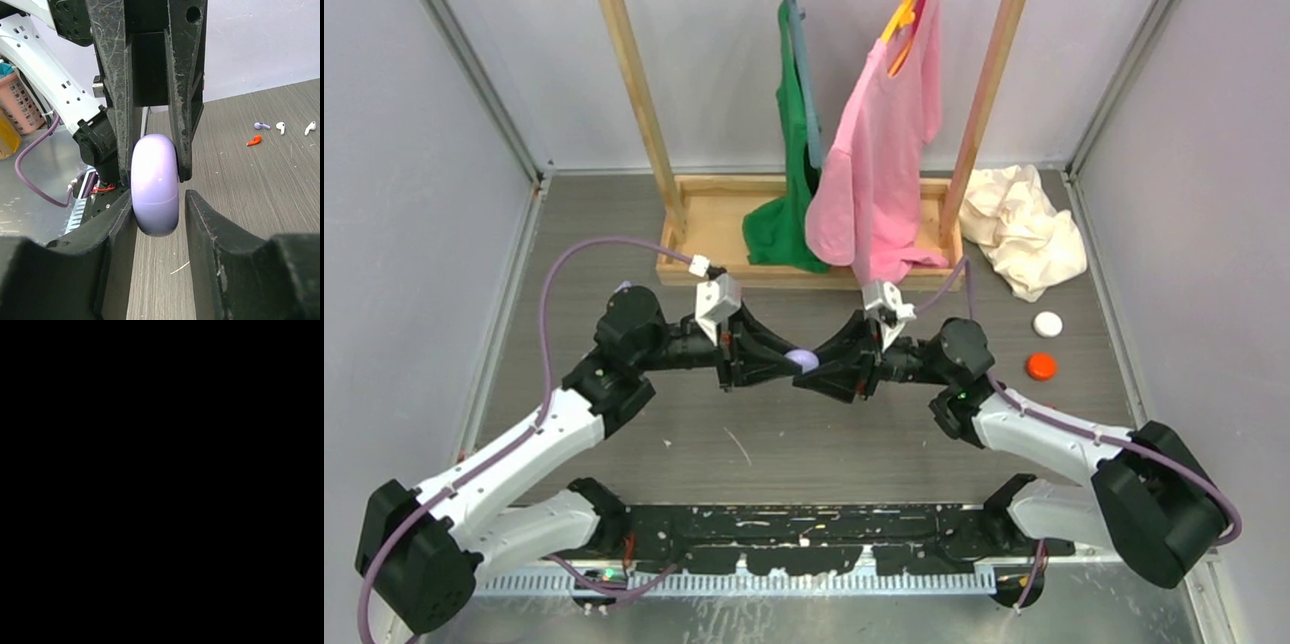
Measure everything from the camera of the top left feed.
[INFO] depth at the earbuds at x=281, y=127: 52.3 centimeters.
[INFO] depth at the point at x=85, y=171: 59.4 centimeters.
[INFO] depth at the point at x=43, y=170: 64.2 centimeters.
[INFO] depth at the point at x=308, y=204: 38.4 centimeters.
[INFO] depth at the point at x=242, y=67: 68.1 centimeters.
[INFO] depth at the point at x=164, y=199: 10.7 centimeters.
